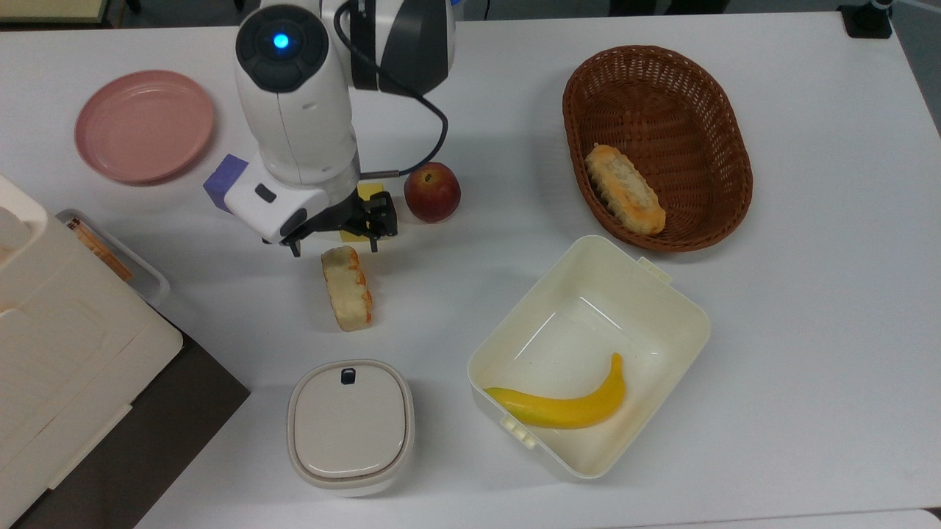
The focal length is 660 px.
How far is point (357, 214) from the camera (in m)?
0.71
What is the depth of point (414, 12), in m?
0.55
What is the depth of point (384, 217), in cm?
72.2
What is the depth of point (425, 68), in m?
0.57
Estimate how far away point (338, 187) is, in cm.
61.1
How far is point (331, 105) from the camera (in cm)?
51.3
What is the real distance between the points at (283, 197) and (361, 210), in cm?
12.9
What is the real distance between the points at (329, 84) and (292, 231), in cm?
27.0
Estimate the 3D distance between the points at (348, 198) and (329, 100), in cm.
16.1
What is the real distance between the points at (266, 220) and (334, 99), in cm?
14.1
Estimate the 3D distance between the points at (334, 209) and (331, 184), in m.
0.06
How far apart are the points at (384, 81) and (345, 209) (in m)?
0.15
